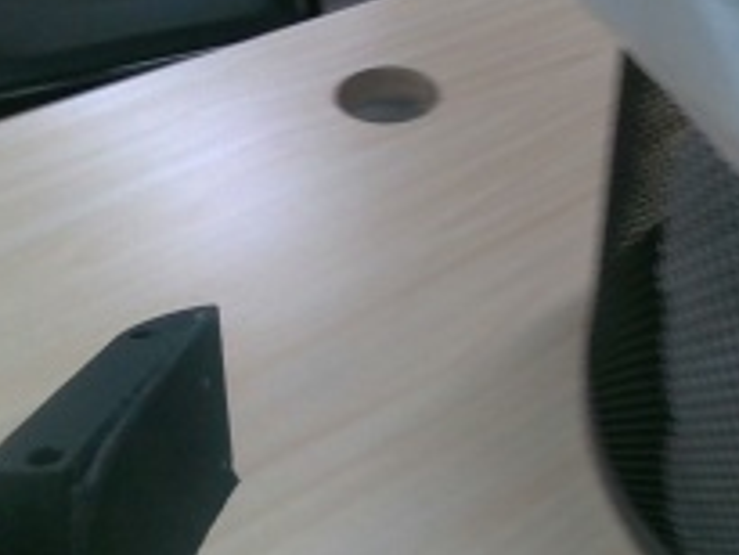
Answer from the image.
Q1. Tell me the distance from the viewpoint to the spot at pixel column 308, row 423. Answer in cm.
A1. 24.2

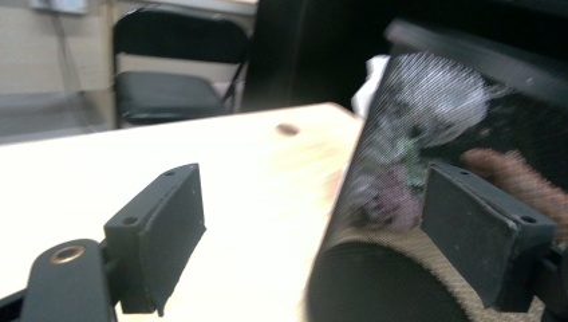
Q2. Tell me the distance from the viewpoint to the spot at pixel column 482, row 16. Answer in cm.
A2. 108.9

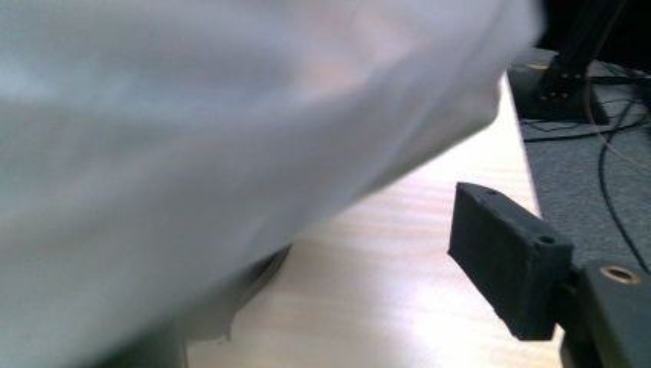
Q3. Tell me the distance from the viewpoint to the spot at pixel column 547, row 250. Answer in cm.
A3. 6.6

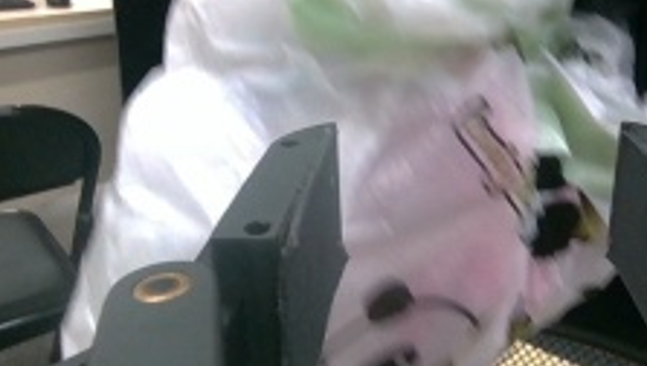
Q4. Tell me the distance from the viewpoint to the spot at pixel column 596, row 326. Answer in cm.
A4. 66.9

